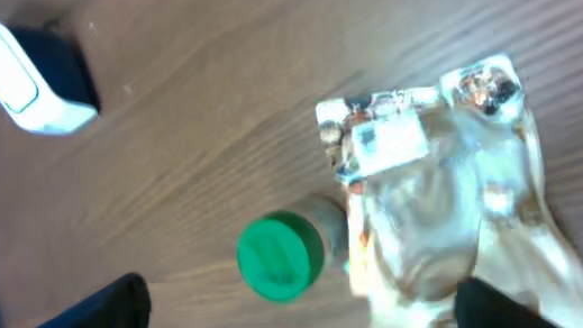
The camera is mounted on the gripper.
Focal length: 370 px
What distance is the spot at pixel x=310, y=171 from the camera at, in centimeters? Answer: 34.3 cm
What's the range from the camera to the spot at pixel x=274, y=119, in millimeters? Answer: 356 mm
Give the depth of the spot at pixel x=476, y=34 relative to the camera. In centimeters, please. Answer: 25.9 cm
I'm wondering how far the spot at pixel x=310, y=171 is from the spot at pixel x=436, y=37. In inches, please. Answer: 6.2 in
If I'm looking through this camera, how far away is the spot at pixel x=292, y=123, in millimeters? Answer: 347 mm
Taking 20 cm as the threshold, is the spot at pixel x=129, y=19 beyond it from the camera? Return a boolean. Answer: true
